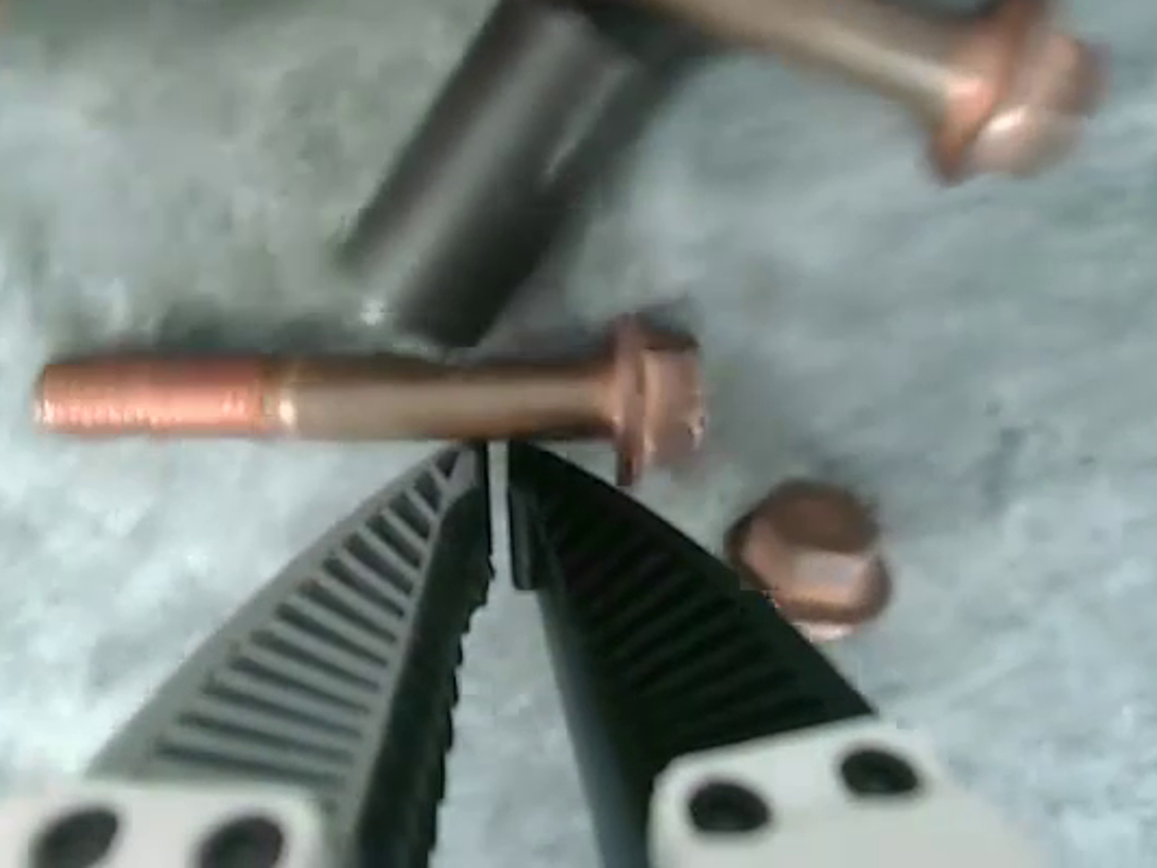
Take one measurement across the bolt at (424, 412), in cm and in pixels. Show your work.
Real size ~ 7.5 cm
Endpoints: (85, 436), (702, 393)
Apparent size = sqrt((702 - 85)**2 + (436 - 393)**2) = 618 px
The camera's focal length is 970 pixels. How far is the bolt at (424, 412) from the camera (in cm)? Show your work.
Distance = focal length * real size / apparent size = 970 * 7.5 / 618 = 11.8 cm
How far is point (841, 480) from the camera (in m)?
0.12
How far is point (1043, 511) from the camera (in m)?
0.12
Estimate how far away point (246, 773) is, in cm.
7.7
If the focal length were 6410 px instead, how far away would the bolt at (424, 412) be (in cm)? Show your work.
Distance = focal length * real size / apparent size = 6410 * 7.5 / 618 = 77.8 cm
